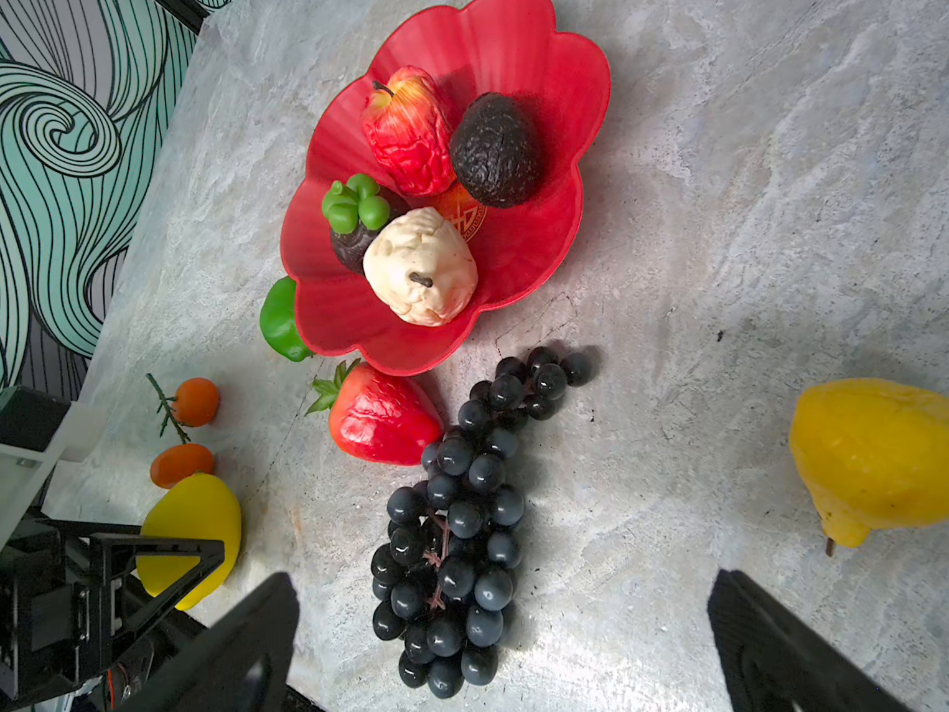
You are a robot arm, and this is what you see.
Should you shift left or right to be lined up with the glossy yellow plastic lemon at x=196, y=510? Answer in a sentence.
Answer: With the gripper as reference, the glossy yellow plastic lemon at x=196, y=510 sits to the left.
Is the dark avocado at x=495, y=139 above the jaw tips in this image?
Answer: Yes.
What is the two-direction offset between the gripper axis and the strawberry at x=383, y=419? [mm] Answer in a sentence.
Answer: To line the gripper up with the strawberry at x=383, y=419 in its own frame, it should move 68 mm to the left and 58 mm down.
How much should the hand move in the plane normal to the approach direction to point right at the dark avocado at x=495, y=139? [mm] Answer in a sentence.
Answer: To line the gripper up with the dark avocado at x=495, y=139 in its own frame, it should move 1 mm to the left and 83 mm up.
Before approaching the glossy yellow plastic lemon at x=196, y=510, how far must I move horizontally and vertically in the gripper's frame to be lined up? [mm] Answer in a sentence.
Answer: To center the glossy yellow plastic lemon at x=196, y=510 on the tool axis, the gripper moves 229 mm to the left and 154 mm down.
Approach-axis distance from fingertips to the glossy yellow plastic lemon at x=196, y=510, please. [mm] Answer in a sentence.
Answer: The along-axis distance from the fingertips to the glossy yellow plastic lemon at x=196, y=510 works out to 175 mm.
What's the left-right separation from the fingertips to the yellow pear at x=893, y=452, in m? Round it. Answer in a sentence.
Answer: Taken left-right from the claw, the yellow pear at x=893, y=452 is located 0.12 m to the right.
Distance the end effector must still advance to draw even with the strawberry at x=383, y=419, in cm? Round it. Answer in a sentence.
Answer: Projected onto the approach axis, the distance from the fingertips to the strawberry at x=383, y=419 comes to 15 cm.
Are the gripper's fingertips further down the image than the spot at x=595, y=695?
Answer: No.
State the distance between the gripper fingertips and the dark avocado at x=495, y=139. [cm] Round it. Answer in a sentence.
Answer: Measured at the fingertips, my distance to the dark avocado at x=495, y=139 is 22 cm.
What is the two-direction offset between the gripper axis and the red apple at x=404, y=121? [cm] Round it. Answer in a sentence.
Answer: The in-plane displacement from the gripper axis to the red apple at x=404, y=121 amounts to 6 cm to the left and 9 cm up.
